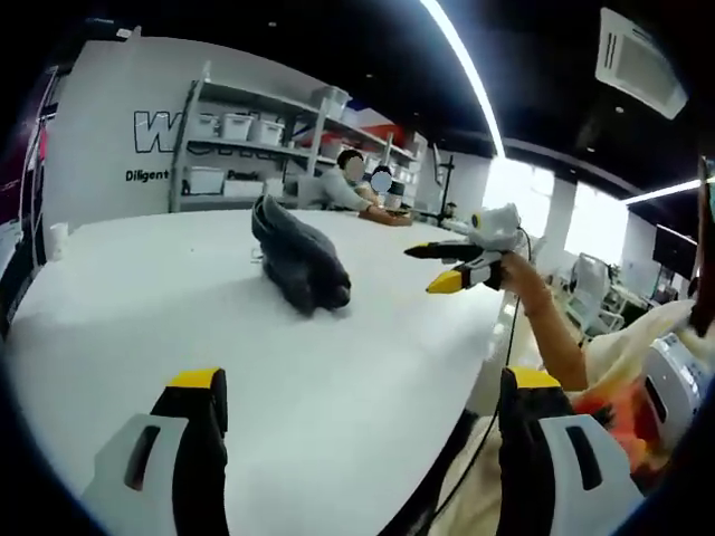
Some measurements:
For the white table at (168, 324) versus the surface at (197, 97), closer to the camera is the white table at (168, 324).
In this image, the depth of the surface at (408, 396) is roughly 21.6 centimetres.
The camera depth at the surface at (541, 152) is 379.3 centimetres.
Of the surface at (344, 424) and the surface at (482, 169), the one in front from the camera's view is the surface at (344, 424).
When the surface at (408, 95) and the surface at (170, 327) are compared by camera distance, the farther is the surface at (408, 95).
